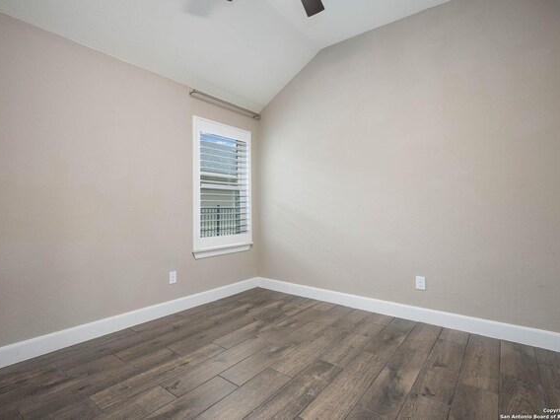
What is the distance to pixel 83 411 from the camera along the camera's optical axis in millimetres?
1442

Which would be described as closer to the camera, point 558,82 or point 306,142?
point 558,82

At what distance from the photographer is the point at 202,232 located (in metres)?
3.16

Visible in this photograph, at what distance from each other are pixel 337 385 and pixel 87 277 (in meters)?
2.05

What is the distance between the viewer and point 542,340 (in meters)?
2.17

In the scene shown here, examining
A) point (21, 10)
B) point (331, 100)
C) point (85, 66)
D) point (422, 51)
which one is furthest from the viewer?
point (331, 100)

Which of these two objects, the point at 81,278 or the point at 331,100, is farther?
the point at 331,100

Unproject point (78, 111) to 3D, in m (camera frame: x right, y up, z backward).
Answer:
(-1.63, 0.79, -2.21)

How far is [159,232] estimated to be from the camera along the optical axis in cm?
276

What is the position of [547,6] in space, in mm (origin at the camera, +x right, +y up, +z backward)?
(1992, 1518, -2188)

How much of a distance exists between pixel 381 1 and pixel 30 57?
2891mm

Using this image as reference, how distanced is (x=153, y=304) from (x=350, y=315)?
6.35 feet

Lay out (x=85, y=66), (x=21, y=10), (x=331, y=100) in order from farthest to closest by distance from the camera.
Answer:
(x=331, y=100)
(x=85, y=66)
(x=21, y=10)

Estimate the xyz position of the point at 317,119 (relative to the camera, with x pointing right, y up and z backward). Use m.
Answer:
(0.45, 1.07, -3.37)

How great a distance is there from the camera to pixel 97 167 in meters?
2.32

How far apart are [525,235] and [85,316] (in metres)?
3.53

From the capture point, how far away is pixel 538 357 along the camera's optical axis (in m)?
2.05

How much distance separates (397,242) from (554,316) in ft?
3.87

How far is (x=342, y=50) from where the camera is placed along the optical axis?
3.15 meters

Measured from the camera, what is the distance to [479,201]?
7.92 ft

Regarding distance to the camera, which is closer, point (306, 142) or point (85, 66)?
point (85, 66)

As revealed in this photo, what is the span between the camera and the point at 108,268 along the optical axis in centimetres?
238

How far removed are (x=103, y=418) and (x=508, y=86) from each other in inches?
138
